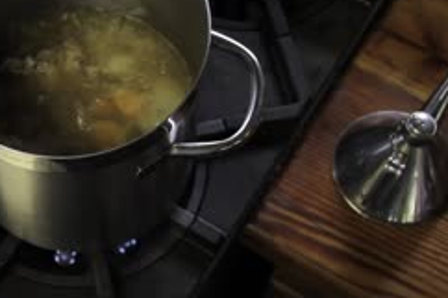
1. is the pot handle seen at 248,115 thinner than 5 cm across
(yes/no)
no
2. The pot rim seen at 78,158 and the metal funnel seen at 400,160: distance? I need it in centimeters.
26.8 cm
